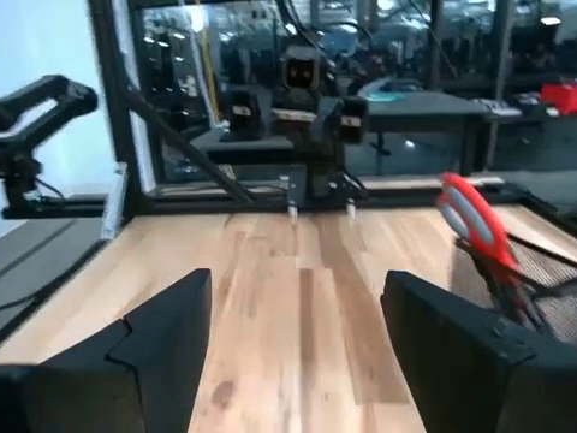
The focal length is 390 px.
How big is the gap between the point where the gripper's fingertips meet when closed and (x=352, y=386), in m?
0.266

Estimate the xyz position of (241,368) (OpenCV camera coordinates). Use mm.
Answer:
(-45, 142, 360)

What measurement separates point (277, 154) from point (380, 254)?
55.2 cm

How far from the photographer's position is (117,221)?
677mm

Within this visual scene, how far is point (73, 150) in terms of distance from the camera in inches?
116.47

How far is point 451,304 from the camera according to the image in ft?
0.271

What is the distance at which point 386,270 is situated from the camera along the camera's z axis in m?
0.528

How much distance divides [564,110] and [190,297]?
2670mm

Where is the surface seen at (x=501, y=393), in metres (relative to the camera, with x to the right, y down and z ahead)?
(0.033, 0.028, 0.062)

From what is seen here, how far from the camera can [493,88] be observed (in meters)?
3.245

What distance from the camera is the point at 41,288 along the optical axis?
0.500 meters

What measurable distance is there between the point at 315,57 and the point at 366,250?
0.918 feet

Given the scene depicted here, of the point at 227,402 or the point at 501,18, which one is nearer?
the point at 227,402

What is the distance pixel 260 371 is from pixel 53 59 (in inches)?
113.87

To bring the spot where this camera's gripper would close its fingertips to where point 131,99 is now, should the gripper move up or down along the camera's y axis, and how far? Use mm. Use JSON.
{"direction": "up", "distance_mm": 225}

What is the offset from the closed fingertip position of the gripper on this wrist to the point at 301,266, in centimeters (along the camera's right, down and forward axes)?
(1.3, 5.1, 43.5)

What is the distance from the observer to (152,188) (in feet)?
2.530

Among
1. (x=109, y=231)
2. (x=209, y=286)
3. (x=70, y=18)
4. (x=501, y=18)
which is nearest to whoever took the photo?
(x=209, y=286)

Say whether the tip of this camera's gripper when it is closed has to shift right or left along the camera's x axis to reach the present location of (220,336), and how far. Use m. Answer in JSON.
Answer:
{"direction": "left", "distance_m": 0.075}

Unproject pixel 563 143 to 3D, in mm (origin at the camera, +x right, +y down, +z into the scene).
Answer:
(2252, -599, 3313)

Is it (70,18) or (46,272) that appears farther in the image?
(70,18)

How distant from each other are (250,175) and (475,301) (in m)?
0.780

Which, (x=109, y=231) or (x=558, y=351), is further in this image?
(x=109, y=231)

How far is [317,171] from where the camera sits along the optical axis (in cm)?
72.6

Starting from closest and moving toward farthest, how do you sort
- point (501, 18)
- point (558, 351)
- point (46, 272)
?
point (558, 351) → point (46, 272) → point (501, 18)

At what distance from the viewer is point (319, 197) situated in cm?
73.8
